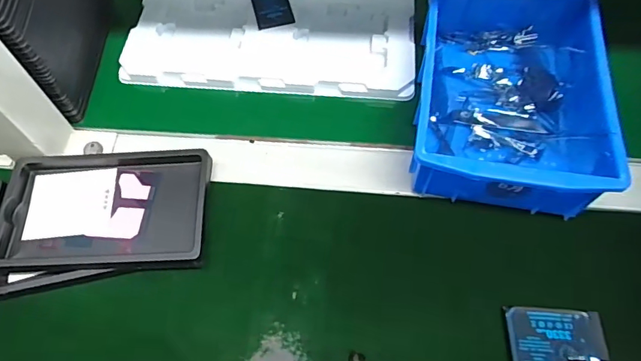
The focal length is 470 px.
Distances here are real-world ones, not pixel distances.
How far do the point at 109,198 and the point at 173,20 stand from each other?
210mm

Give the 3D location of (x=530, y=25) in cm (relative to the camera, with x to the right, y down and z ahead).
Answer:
(19.1, -14.3, 43.9)

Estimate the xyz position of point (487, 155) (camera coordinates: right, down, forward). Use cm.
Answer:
(13.2, -2.1, 38.6)

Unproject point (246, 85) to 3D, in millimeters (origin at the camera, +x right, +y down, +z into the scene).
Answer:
(-70, -89, 429)

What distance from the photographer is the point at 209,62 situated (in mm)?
436

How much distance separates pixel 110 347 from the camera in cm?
32.1

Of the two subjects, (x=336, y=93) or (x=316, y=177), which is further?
(x=336, y=93)

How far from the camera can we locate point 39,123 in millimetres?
353

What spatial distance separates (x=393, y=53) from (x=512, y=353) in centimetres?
26.5

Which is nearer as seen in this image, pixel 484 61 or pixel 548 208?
pixel 548 208

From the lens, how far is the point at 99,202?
0.358 meters

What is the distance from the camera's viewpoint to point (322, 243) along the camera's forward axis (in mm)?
360

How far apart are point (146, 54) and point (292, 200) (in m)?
0.213

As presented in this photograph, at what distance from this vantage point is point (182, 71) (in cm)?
42.5

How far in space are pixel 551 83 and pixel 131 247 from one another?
374 millimetres

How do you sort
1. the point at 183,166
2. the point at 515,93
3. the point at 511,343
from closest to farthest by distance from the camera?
1. the point at 511,343
2. the point at 183,166
3. the point at 515,93

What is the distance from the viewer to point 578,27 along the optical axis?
0.393 meters

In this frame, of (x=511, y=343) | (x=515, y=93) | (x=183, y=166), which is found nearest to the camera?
(x=511, y=343)

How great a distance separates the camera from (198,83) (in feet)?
1.398

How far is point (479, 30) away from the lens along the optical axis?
44.9 cm

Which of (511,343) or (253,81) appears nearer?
(511,343)

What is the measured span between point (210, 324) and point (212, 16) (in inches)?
12.09

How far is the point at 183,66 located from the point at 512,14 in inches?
12.09
